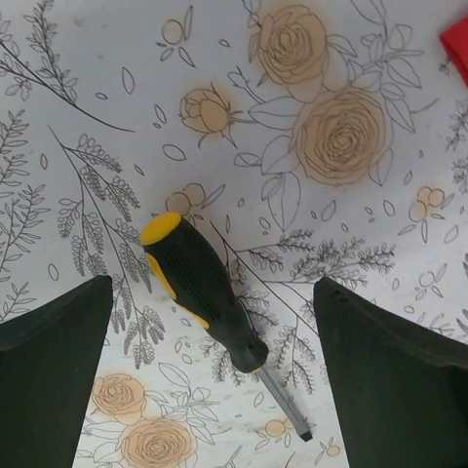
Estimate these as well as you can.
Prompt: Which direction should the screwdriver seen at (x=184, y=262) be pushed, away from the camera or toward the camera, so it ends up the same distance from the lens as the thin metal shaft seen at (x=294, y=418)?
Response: Away from the camera

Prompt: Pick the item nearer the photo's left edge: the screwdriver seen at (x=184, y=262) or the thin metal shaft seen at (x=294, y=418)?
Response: The screwdriver

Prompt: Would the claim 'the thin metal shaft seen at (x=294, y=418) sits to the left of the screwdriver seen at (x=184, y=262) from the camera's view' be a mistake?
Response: Yes

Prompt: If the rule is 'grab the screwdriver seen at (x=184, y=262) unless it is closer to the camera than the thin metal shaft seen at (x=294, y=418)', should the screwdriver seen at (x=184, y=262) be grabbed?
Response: No

